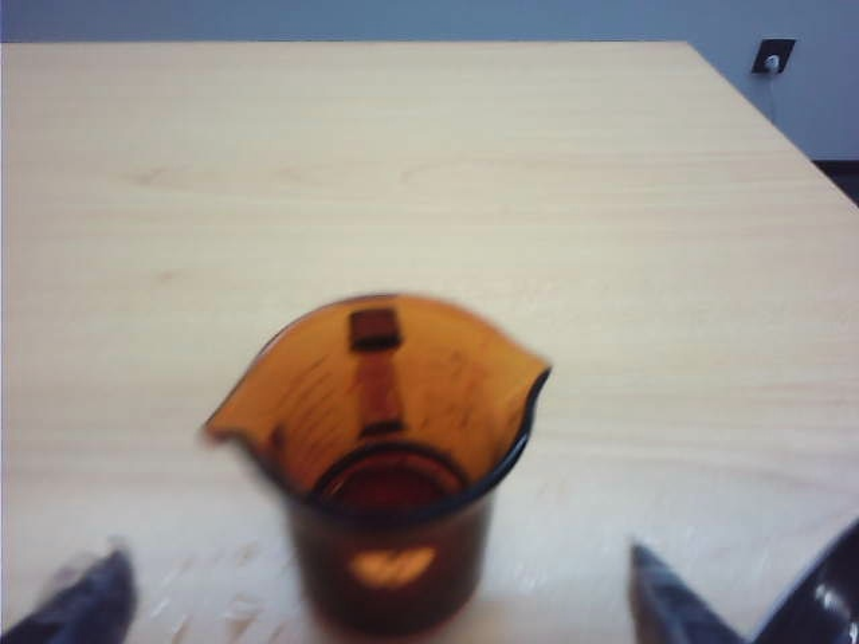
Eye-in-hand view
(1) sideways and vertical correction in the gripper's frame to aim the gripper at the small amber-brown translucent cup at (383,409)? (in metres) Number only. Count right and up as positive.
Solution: -0.007, -0.024
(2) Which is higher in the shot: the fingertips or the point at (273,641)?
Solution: the fingertips
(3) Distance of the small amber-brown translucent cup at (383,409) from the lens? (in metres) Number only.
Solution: 0.163
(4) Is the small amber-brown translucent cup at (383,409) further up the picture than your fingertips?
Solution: yes
